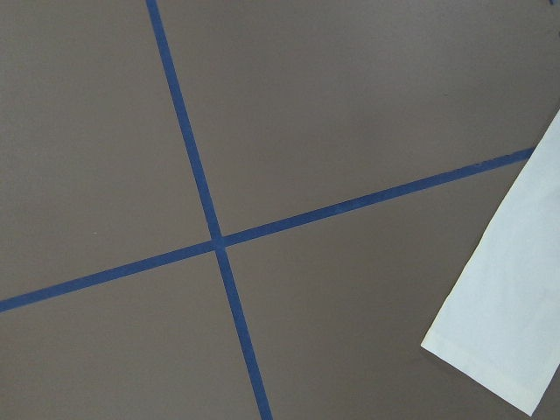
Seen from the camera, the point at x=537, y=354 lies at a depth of 379 mm.
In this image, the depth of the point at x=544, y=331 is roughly 382 mm.
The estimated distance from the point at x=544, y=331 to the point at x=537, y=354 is 23 mm.
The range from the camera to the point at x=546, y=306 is 385 mm.
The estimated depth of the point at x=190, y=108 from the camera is 393 mm.
